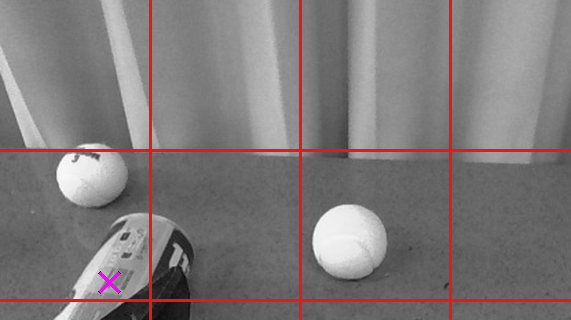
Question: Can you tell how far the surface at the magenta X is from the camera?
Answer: 15.7 inches.

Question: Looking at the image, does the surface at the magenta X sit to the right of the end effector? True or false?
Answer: False.

